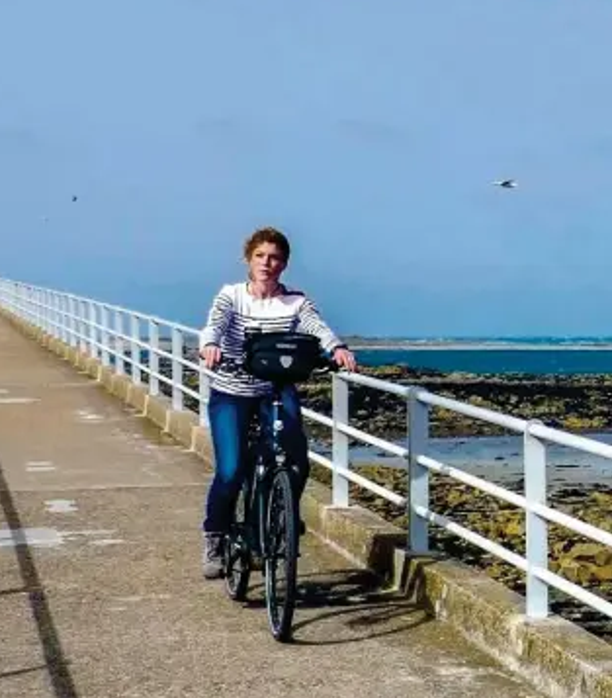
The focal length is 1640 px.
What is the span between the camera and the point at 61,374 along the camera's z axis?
28468mm

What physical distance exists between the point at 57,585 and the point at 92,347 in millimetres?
18366

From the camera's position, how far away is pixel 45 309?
125 feet

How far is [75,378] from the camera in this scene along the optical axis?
90.2 feet

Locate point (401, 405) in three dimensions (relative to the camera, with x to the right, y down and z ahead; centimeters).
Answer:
(305, 181, 5254)

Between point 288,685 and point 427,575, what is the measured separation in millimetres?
1763

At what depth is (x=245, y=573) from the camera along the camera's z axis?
9.06 m

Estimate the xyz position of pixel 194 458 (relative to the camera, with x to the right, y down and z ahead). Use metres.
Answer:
(-1.11, 1.09, 16.31)

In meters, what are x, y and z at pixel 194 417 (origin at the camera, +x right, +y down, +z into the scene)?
(-1.20, 0.74, 17.64)

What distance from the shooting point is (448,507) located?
77.8 ft

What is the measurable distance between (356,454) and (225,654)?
2649cm

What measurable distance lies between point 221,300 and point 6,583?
248 cm

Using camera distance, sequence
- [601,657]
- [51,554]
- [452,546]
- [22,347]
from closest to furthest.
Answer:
1. [601,657]
2. [51,554]
3. [452,546]
4. [22,347]

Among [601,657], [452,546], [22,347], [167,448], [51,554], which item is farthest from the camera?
[22,347]

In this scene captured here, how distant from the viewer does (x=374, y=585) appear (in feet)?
31.9

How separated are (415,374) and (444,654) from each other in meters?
54.5

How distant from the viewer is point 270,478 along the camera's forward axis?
8.32m

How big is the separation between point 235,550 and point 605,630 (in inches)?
248

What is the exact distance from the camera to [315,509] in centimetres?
1164

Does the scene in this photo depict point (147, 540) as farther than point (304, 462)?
Yes

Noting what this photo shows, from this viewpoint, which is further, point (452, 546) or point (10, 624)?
point (452, 546)

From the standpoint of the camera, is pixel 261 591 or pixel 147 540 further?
pixel 147 540

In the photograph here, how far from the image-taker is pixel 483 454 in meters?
36.0
